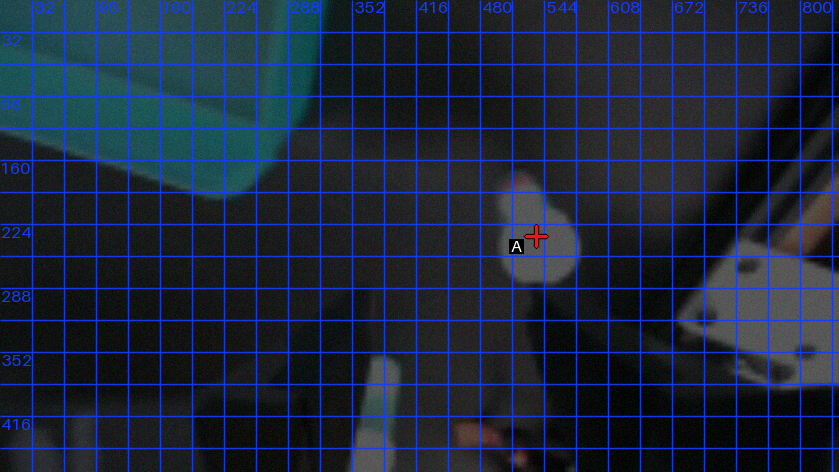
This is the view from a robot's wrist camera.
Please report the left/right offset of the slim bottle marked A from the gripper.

It's 1.2 inches to the right.

